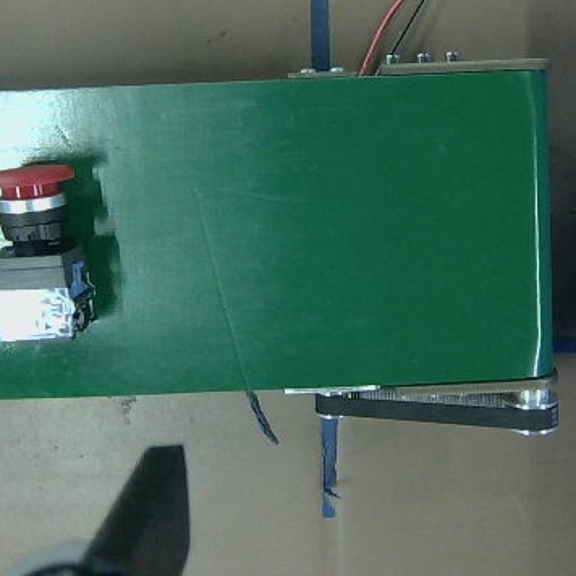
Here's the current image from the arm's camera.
[request] If the hand keeps moving straight where it points, how far until the fingertips are level with the red button?
a) 7.6 in b) 4.1 in
[reply] a) 7.6 in
[request] how much do i slide the jaws over and up or down so they're lined up on the red button
a) right by 6.5 in, down by 1.6 in b) right by 6.5 in, up by 1.6 in c) left by 6.5 in, up by 1.6 in d) left by 6.5 in, down by 1.6 in
[reply] c) left by 6.5 in, up by 1.6 in
